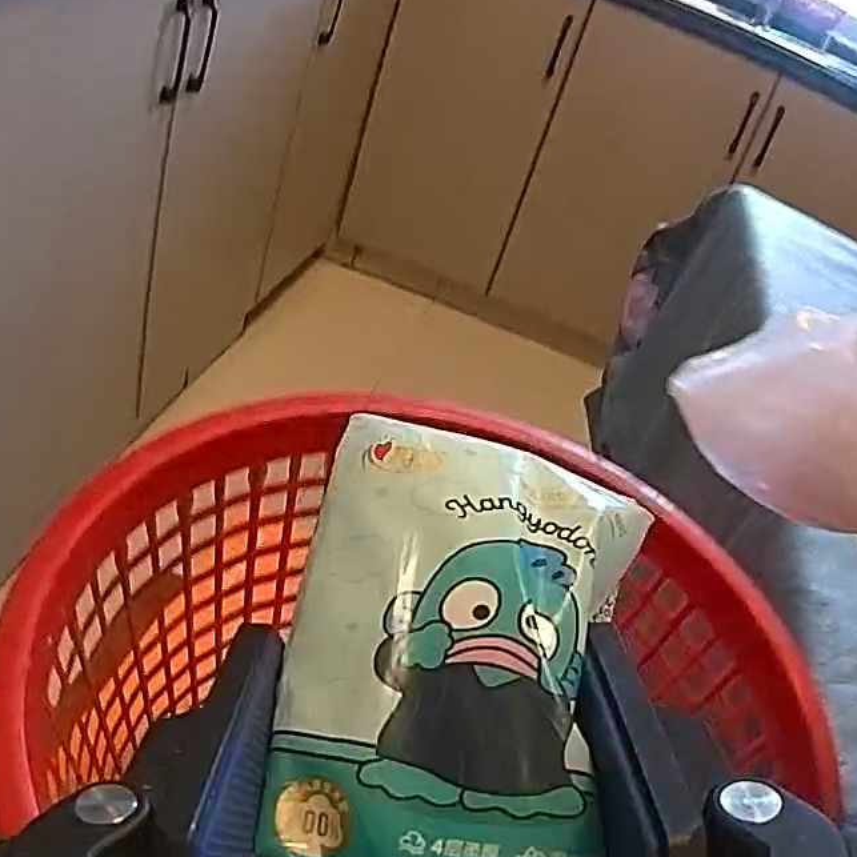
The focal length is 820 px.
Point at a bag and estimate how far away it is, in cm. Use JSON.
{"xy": [431, 764], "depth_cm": 9.4}
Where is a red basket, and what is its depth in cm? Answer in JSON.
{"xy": [185, 541], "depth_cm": 22.3}
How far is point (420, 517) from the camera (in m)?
0.116
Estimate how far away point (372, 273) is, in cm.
178.5
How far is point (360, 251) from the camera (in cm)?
175.6
